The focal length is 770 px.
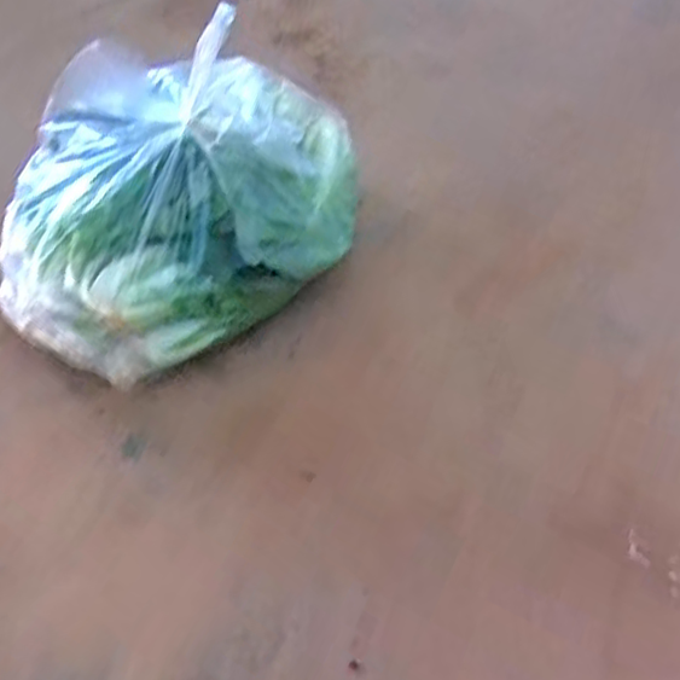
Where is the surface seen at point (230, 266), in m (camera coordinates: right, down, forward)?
(-0.105, -0.070, 0.730)

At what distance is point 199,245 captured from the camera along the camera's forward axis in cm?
72.4

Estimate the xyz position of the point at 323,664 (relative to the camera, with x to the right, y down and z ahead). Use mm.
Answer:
(-13, 254, 608)

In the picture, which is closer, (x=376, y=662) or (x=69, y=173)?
(x=376, y=662)

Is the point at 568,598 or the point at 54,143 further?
the point at 54,143

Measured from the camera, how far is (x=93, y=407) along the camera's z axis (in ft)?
2.576

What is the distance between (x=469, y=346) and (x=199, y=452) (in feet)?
0.962

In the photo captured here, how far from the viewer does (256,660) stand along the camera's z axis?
0.620 m

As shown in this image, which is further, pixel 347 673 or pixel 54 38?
pixel 54 38

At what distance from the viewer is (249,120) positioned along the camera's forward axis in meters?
0.718

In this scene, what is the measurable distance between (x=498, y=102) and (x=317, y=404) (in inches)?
29.17

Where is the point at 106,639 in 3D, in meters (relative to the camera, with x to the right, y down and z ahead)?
(-0.196, 0.252, 0.650)

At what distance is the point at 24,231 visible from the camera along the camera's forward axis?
0.751 metres

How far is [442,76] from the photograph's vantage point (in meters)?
1.239

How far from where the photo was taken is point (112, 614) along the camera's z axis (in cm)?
66.6

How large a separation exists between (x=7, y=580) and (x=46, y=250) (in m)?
0.303

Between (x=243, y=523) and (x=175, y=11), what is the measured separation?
106.5 cm

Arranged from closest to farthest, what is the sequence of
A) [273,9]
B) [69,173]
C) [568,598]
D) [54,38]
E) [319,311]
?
[568,598] < [69,173] < [319,311] < [273,9] < [54,38]

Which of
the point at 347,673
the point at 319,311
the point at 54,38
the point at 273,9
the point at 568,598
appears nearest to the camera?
the point at 347,673

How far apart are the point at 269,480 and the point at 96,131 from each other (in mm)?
408

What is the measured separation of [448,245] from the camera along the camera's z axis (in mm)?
971

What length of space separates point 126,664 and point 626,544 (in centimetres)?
42.8

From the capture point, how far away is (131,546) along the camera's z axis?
2.308 feet
